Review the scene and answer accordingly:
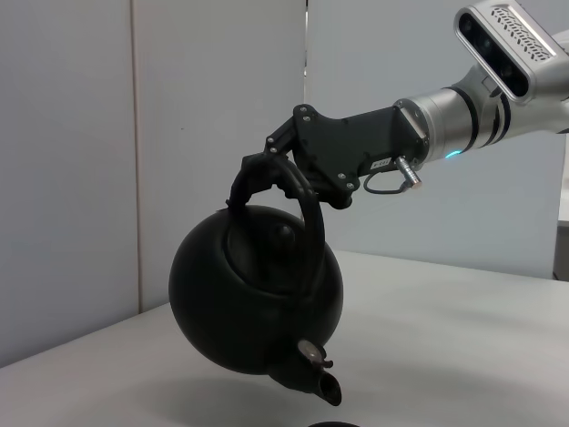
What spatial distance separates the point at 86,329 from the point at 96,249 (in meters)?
0.084

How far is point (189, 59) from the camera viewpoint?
0.681 metres

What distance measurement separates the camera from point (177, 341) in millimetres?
559

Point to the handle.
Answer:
(292, 189)

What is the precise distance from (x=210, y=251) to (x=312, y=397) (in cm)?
17.2

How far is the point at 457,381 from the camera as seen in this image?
48.2cm

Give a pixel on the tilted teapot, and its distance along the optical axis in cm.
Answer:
(255, 299), 33.6 cm

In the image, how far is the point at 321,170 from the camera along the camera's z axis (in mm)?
371

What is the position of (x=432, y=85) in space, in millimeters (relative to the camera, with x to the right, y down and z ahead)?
(230, -199, 869)

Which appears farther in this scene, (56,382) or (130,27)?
(130,27)

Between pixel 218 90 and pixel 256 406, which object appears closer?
pixel 256 406

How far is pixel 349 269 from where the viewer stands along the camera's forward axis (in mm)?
860

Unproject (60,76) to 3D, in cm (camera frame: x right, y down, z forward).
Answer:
(-20.9, -12.8, 52.0)

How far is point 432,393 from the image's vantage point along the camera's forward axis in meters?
0.458

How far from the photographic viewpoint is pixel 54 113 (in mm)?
517

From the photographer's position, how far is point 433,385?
1.545 feet

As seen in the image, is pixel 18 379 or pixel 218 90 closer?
pixel 18 379

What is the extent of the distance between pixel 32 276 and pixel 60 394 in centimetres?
12.3

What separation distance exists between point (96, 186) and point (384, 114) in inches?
12.52
